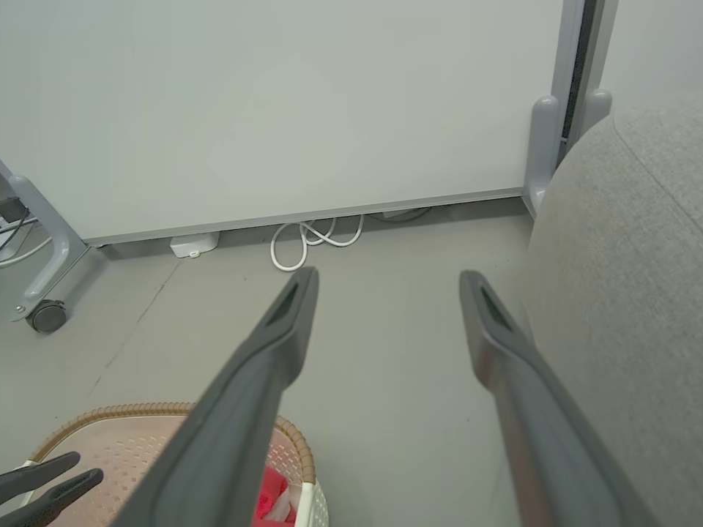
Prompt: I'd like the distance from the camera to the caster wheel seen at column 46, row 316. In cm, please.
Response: approx. 72.6cm

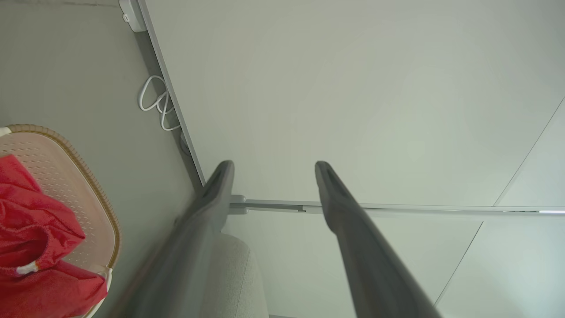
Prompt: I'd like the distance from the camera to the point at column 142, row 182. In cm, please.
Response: approx. 66.7cm

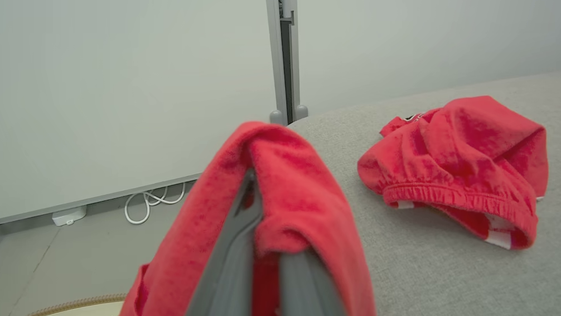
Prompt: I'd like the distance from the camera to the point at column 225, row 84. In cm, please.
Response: approx. 73.8cm

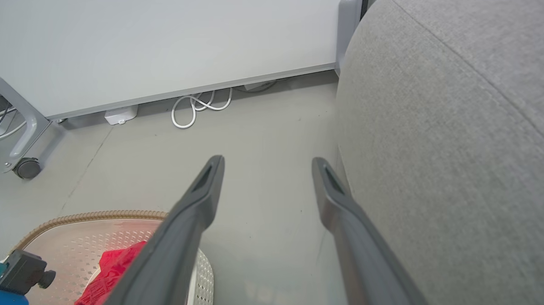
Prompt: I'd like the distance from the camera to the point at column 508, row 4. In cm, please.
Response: approx. 14.2cm

